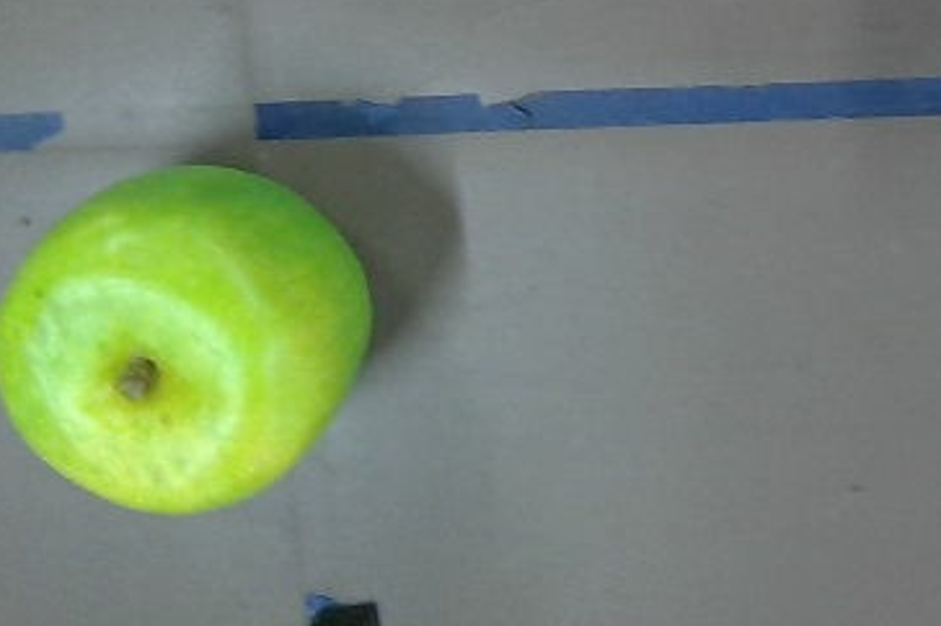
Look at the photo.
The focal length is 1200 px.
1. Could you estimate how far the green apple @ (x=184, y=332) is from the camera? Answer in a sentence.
The green apple @ (x=184, y=332) is at a depth of 268 millimetres.
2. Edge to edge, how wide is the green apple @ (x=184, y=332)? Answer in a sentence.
A gripper closing on the green apple @ (x=184, y=332) needs an opening of about 75 millimetres.
